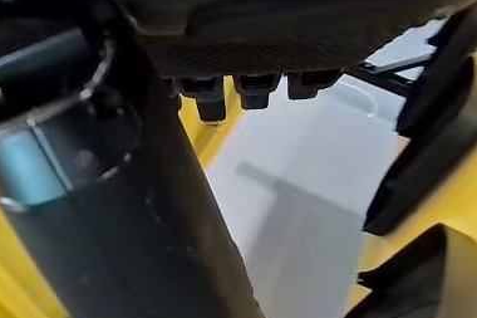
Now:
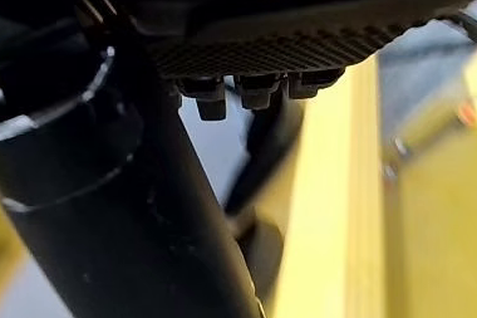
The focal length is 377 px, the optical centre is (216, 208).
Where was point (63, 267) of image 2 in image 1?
on the gripper
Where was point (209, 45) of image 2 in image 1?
on the gripper
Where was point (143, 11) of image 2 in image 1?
on the gripper
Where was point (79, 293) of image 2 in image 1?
on the gripper
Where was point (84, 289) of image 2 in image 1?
on the gripper
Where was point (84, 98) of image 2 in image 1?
on the gripper
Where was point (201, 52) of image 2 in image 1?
on the gripper
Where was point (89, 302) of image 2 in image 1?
on the gripper
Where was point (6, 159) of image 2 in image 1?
on the gripper
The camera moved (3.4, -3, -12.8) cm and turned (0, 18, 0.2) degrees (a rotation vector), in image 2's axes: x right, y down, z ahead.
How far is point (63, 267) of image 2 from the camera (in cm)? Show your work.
In image 1: it moves with the camera, so can't triangulate
Depth by eye ≈ 6.3 cm
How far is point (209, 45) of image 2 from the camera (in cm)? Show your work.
In image 1: it moves with the camera, so can't triangulate
Depth by eye ≈ 6.2 cm
